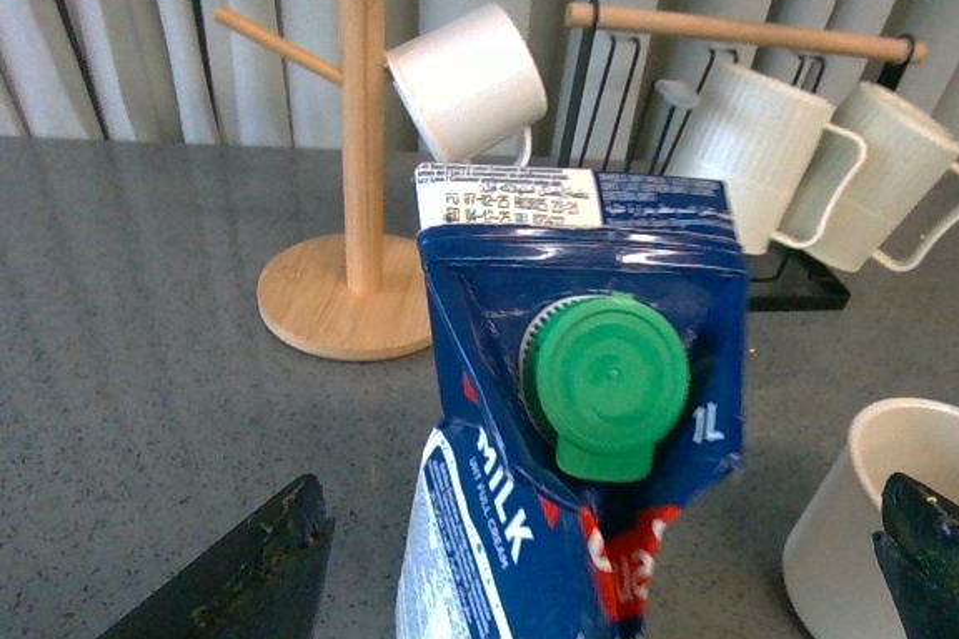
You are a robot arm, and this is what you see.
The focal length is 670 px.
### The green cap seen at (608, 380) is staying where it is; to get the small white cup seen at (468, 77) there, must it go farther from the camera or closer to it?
closer

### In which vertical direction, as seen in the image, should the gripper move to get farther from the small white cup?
down

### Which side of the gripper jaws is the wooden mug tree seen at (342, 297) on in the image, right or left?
left

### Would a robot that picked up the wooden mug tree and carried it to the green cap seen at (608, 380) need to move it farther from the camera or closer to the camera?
closer

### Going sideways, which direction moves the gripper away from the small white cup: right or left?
right

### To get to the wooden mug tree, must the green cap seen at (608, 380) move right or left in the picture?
left

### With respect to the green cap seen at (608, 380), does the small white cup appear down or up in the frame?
up

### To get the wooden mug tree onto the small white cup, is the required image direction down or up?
up

